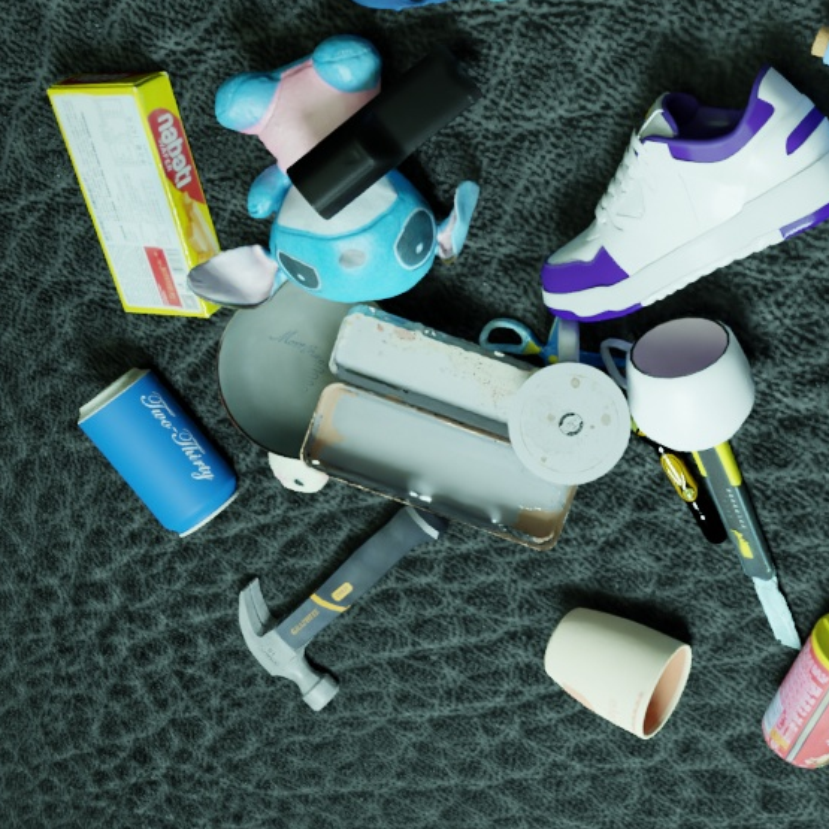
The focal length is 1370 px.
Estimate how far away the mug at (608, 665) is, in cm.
116.3
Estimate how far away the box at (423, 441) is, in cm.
106.3
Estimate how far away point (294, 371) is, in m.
1.079
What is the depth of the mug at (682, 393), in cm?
97.8
